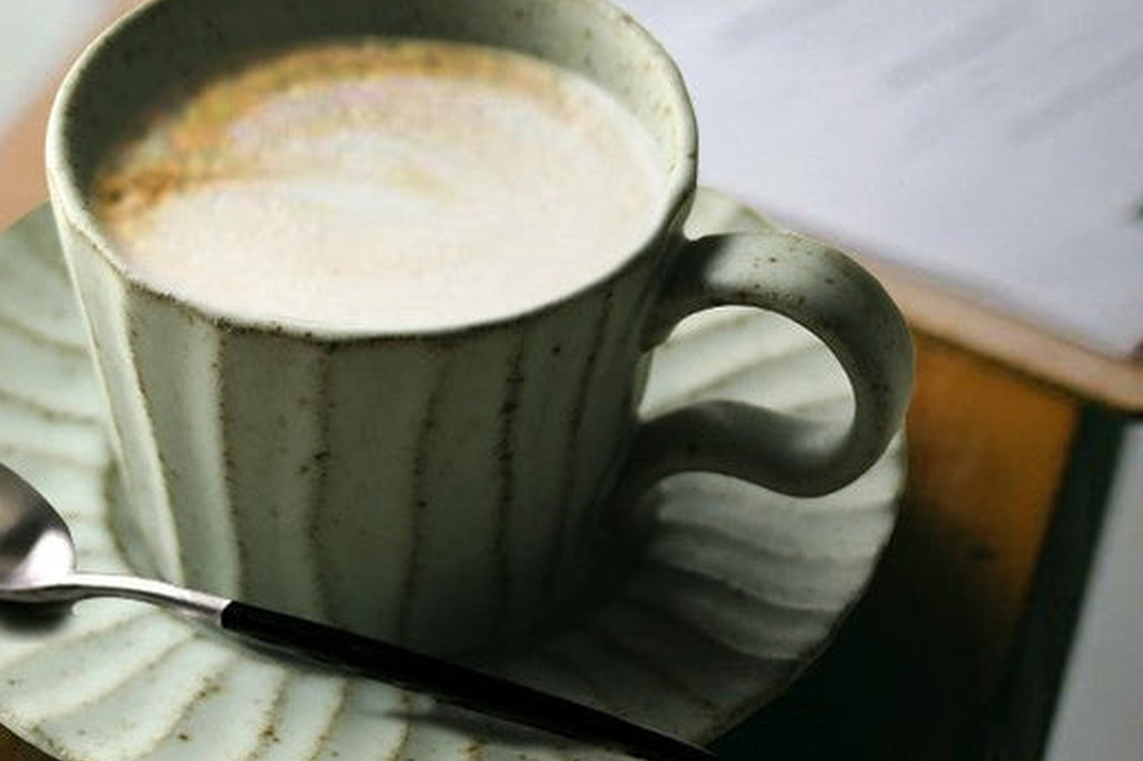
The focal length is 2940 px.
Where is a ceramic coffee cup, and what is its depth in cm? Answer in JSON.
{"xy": [438, 408], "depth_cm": 36.6}
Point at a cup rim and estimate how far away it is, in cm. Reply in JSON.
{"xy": [319, 330], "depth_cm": 35.6}
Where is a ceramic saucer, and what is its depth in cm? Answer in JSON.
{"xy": [323, 724], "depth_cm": 37.9}
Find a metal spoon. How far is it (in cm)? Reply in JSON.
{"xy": [40, 567], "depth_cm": 39.5}
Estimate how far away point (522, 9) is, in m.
0.428
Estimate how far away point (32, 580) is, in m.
0.392
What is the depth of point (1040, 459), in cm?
44.5
